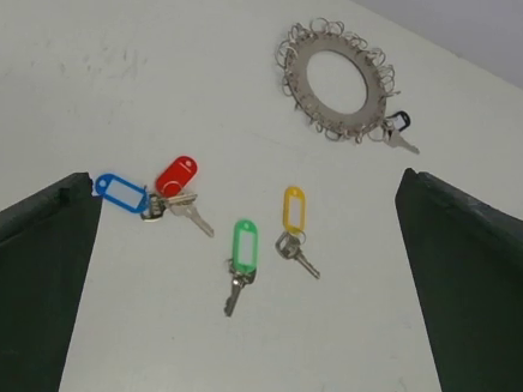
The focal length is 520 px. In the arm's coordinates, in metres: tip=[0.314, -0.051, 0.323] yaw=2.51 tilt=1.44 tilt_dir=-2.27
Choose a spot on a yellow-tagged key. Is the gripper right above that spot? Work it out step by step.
Yellow-tagged key: pixel (292, 196)
Going straight down, the gripper lands at: (78, 337)
Offset right in the picture ~ 0.181 m
Offset up in the picture ~ 0.145 m
Picture right, in the arm's axes = (cos(yaw), sin(yaw)) = (cos(2.51), sin(2.51)) = (-0.807, 0.590)
Picture up, in the arm's axes = (-sin(yaw), cos(yaw)) = (-0.590, -0.807)
Move = offset right * picture right + offset up * picture up = 0.181 * (-0.807, 0.590) + 0.145 * (-0.590, -0.807) = (-0.232, -0.010) m
Goal = tip + move = (0.314, -0.051) + (-0.232, -0.010) = (0.082, -0.061) m
Distance to move = sqrt((-0.232)**2 + (-0.010)**2) = 0.232 m
Lined up (within 0.02 m)? 0.232 >= 0.02, so no
